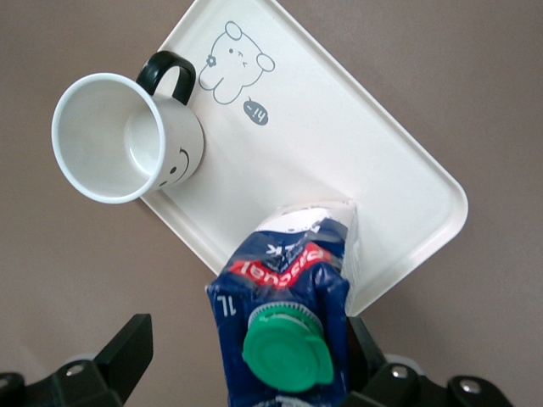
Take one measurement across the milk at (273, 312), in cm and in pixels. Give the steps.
Physical span ≈ 5.5 cm
Edge pixels: (213, 314), (344, 310)
Span in the image = √((344 - 213)² + (314 - 310)²) = 131 px
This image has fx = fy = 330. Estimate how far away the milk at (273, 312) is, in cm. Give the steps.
Distance from the camera = focal length · physical span / span in the image = 330 · 5.5 / 131 = 13.9 cm
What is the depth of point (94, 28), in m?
0.32
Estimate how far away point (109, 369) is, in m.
0.11
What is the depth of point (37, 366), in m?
0.41
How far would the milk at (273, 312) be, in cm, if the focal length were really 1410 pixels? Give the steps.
Distance from the camera = focal length · physical span / span in the image = 1410 · 5.5 / 131 = 59.2 cm
